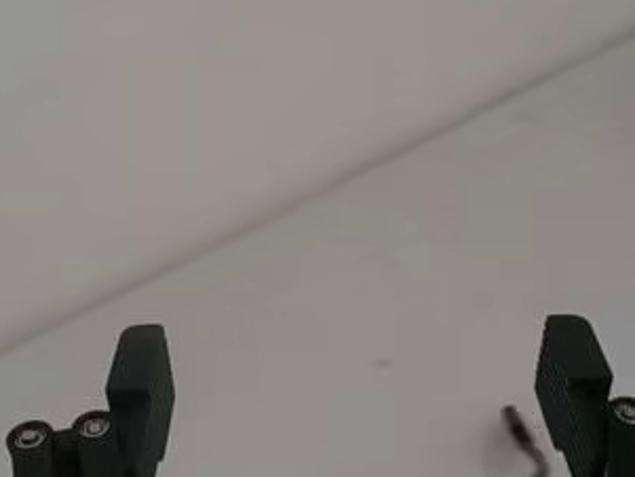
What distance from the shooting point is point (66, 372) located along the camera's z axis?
451mm

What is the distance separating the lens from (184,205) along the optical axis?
50.9 cm

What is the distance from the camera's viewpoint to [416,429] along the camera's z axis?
37.7 centimetres

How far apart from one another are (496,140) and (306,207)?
0.164 meters

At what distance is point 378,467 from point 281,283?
168 millimetres

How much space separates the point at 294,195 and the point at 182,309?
0.120 m

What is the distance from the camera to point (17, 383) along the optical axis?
444mm

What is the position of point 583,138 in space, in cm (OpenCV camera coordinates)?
(19.5, -7.3, 61.2)

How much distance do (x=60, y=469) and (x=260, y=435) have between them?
0.834ft

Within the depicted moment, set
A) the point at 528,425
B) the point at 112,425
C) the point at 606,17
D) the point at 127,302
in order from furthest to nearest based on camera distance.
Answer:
the point at 606,17, the point at 127,302, the point at 528,425, the point at 112,425

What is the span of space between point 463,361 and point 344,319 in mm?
76

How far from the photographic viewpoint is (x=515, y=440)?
36.2 centimetres

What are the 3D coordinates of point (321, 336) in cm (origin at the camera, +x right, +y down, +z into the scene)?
(0.2, 5.4, 45.0)

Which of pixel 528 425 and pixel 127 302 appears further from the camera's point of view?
pixel 127 302

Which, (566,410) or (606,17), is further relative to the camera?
(606,17)

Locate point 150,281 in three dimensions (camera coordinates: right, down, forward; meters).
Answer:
(-0.103, 0.027, 0.514)

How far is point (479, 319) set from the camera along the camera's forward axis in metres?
0.443

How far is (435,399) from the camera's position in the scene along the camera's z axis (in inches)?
15.45

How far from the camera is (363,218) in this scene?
56.5 cm

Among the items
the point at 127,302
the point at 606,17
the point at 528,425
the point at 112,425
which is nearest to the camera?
the point at 112,425

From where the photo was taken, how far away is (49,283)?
0.464 m

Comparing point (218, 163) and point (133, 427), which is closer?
point (133, 427)

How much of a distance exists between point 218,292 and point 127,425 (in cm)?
35.5
